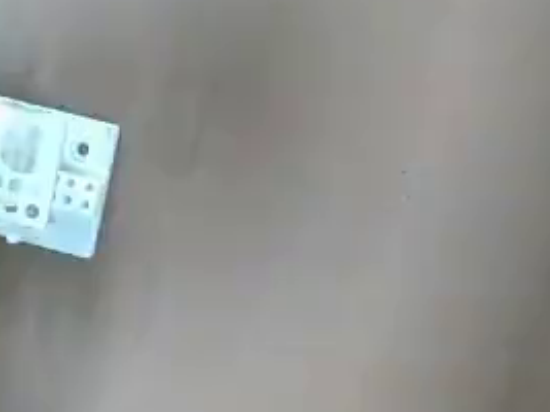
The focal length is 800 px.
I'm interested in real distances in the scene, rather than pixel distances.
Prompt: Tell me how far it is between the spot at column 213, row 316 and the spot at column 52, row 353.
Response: Approximately 12.6 cm

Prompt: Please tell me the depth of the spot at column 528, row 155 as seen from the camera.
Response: Approximately 52.9 cm

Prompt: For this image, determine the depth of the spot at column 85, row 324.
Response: Approximately 58.9 cm

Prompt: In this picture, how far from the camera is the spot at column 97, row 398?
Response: Approximately 59.1 cm

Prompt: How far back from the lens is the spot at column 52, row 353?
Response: Approximately 59.4 cm

